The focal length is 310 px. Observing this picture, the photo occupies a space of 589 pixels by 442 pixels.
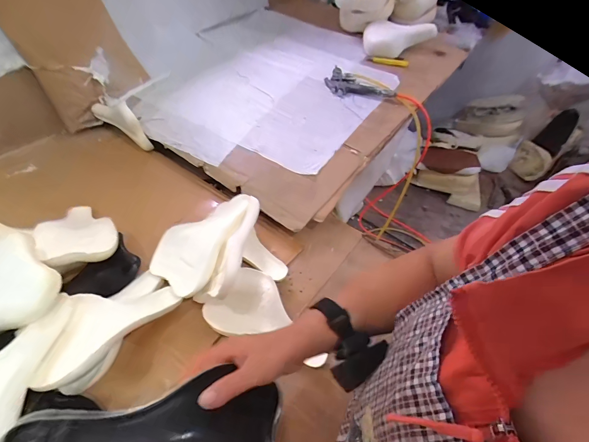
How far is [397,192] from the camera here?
163.6 cm

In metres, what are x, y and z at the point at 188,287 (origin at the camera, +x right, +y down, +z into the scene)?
(-0.207, 0.130, 0.609)

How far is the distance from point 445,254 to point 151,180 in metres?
0.709

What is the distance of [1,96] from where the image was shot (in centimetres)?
86.6

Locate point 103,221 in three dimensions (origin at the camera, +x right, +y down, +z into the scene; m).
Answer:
(-0.415, 0.000, 0.675)

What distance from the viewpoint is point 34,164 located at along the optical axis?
2.905 ft

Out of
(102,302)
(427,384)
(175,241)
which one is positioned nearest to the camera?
(427,384)

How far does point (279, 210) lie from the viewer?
0.730 metres

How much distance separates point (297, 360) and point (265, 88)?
1.126 m

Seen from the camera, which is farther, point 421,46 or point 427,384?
point 421,46

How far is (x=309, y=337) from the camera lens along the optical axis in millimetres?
351

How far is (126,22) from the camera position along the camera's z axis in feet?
4.064

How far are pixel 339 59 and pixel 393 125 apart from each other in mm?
362

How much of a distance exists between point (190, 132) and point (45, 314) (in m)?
0.553

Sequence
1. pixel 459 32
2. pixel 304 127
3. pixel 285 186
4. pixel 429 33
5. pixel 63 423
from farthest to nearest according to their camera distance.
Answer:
pixel 459 32 → pixel 429 33 → pixel 304 127 → pixel 285 186 → pixel 63 423

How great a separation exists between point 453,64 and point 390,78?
10.21 inches

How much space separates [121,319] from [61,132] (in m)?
0.781

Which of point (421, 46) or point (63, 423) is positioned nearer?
point (63, 423)

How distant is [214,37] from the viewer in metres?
1.239

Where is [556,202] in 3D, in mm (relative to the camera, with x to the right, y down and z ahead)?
(179, -12, 212)

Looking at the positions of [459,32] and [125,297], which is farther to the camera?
[459,32]

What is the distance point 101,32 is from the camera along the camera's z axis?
1005mm

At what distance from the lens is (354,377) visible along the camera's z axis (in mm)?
347
